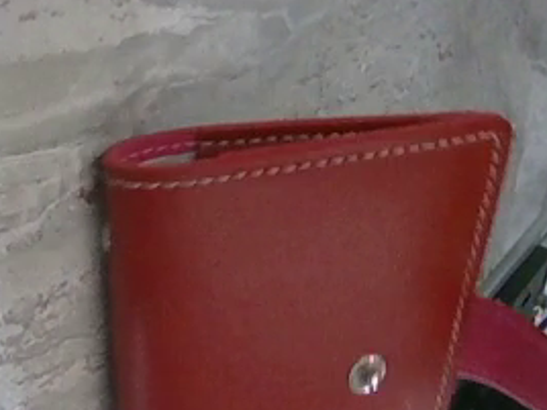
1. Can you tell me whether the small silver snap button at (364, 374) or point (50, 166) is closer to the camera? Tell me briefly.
Point (50, 166) is the nearer one.
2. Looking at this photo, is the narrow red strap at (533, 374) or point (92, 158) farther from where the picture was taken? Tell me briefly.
The narrow red strap at (533, 374) is the more distant one.
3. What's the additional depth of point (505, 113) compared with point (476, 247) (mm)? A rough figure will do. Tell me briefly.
By about 178 millimetres.
